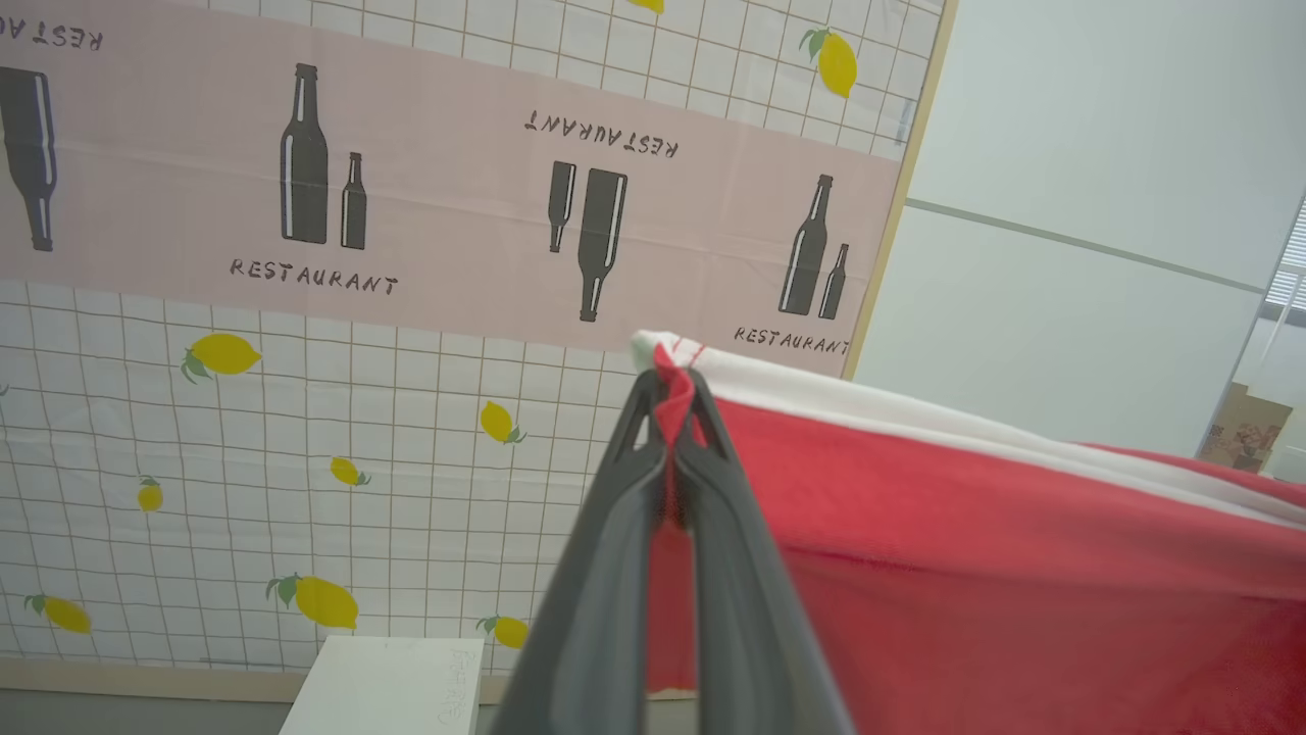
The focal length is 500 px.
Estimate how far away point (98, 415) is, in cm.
54.5
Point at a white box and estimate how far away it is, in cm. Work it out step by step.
Location: (388, 689)
Opposite edges: (303, 685), (480, 685)
Span in the image = 480 - 303 = 177 px
Actual span: about 22.4 cm
Distance = focal length * actual span / span in the image = 500 * 22.4 / 177 = 63.3 cm
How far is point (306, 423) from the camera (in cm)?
59.2
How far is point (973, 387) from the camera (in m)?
1.03
